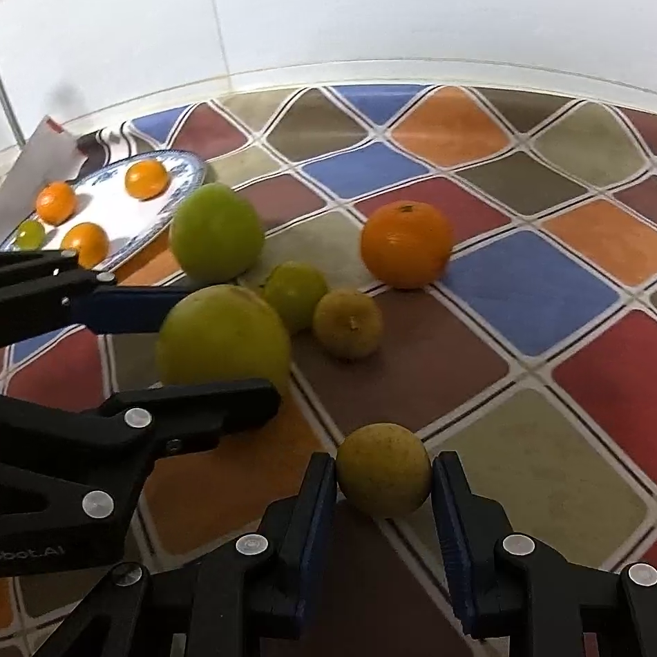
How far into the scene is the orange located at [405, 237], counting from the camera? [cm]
The orange located at [405, 237] sits about 17.5 centimeters away.
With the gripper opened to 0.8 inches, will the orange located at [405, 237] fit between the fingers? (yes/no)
No
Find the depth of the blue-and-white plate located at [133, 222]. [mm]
Its depth is about 261 millimeters.
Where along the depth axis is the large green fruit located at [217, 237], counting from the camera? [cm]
I'd say 18.1 centimeters.
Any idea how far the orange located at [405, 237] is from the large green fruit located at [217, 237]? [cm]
Just about 8.6 centimeters.
